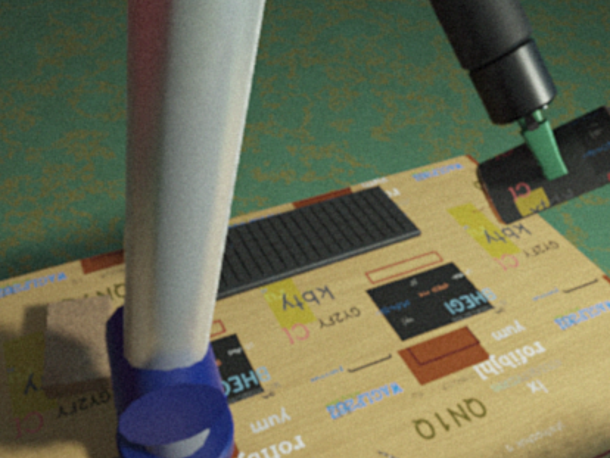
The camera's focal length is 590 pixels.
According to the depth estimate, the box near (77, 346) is seven hundred twenty-eight millimetres from the camera.
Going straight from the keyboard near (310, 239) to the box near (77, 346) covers three hundred eighty-three millimetres.
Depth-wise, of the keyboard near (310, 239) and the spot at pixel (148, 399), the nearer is the spot at pixel (148, 399).
